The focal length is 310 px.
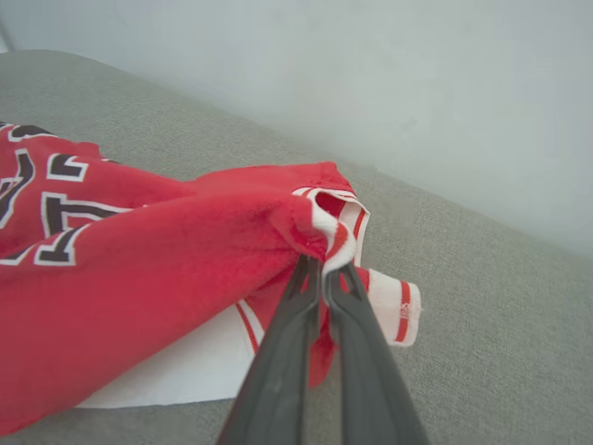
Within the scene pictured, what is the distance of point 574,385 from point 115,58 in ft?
2.73

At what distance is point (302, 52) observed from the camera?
0.42 metres

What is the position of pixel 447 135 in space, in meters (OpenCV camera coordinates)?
(0.201, -0.117, 0.383)

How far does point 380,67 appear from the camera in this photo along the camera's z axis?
37.7 centimetres

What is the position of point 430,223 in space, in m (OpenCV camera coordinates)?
(0.124, 0.001, 0.268)

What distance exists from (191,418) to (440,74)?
40.3cm

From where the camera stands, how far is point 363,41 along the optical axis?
0.37m

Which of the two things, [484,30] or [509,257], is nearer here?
[509,257]

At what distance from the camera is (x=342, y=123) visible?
0.46 metres

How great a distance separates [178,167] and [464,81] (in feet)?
1.08

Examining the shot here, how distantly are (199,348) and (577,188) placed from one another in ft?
1.46

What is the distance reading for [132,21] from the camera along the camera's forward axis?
0.55 meters

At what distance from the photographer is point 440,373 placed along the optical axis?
175mm

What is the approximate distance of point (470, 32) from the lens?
11.94 inches

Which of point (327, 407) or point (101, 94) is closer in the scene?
point (327, 407)

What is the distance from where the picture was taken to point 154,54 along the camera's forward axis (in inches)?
22.43

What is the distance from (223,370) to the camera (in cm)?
16.8

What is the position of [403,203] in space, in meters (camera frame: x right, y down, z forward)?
(0.103, -0.019, 0.285)

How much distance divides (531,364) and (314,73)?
41.7 centimetres

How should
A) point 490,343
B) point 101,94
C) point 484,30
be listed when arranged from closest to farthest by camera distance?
1. point 490,343
2. point 484,30
3. point 101,94

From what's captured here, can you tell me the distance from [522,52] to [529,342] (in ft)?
0.96

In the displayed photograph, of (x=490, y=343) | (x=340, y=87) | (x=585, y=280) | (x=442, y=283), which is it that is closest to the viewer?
(x=490, y=343)

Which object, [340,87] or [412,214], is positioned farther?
[340,87]
